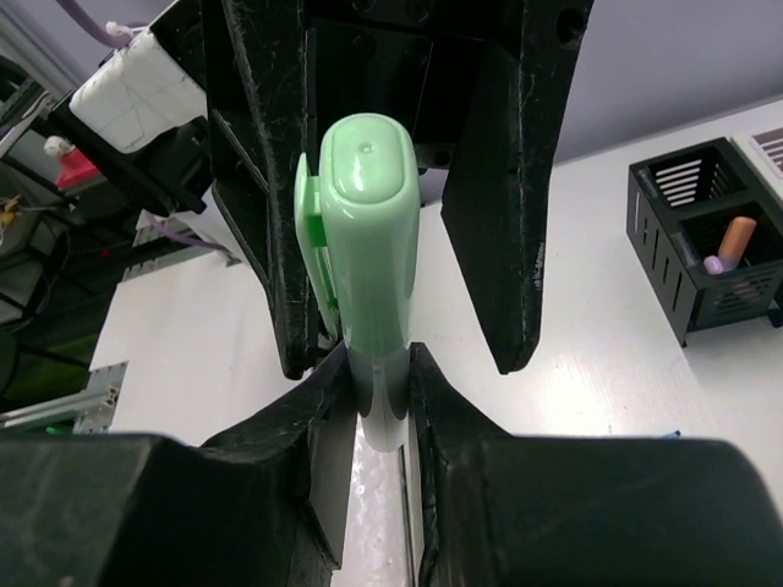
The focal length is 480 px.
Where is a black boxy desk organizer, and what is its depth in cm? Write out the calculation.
Pixel: (686, 195)
Opposite edges: (684, 150), (733, 321)
Size in pixels = sqrt((733 - 684)**2 + (321 - 150)**2) = 178 px
Real size ~ 20.5 cm
Depth = focal length * real size / size in pixels = 480 * 20.5 / 178 = 55.3 cm
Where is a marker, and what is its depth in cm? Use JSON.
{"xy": [738, 235], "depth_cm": 50.0}
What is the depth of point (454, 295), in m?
0.713
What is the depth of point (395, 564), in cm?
53.1
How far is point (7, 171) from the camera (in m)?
2.159
